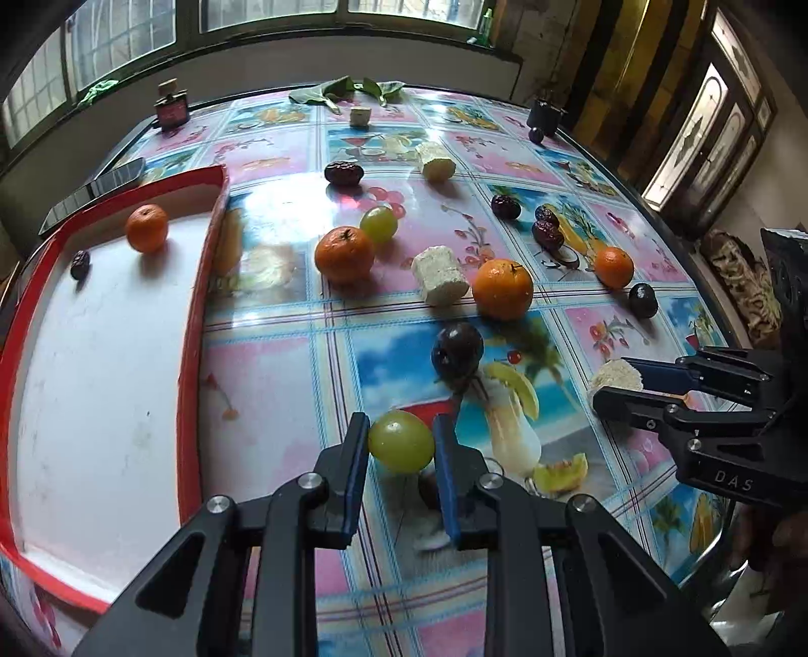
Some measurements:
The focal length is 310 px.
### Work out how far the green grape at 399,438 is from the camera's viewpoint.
10.5 centimeters

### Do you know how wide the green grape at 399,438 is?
2.5 centimeters

